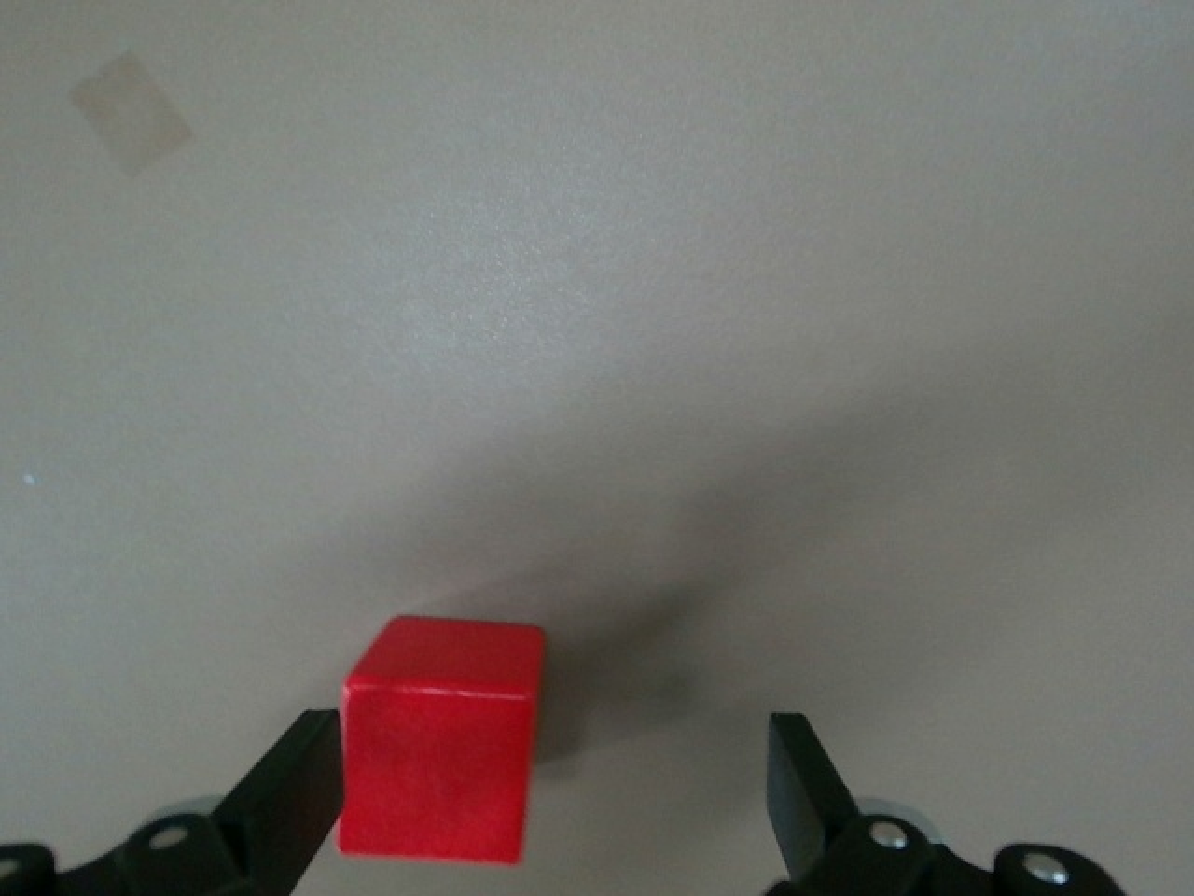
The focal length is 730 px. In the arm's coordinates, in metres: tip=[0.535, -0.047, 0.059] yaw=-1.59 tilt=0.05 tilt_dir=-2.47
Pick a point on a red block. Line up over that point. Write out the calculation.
Red block: at (441, 699)
Spot straight below the gripper: (562, 632)
Gap right in the picture: about -0.028 m
Gap up in the picture: about 0.004 m
Picture right, in the arm's axes = (cos(yaw), sin(yaw)) = (cos(-1.59), sin(-1.59)) = (-0.019, -1.000)
Picture up, in the arm's axes = (-sin(yaw), cos(yaw)) = (1.000, -0.019)
Move = gap right * picture right + gap up * picture up = -0.028 * (-0.019, -1.000) + 0.004 * (1.000, -0.019) = (0.005, 0.028) m
New position = tip + move = (0.535, -0.047) + (0.005, 0.028) = (0.540, -0.019) m
Length of the move = sqrt(0.005^2 + 0.028^2) = 0.028 m
Lined up before the move (within 0.02 m)? 0.028 >= 0.02, so no
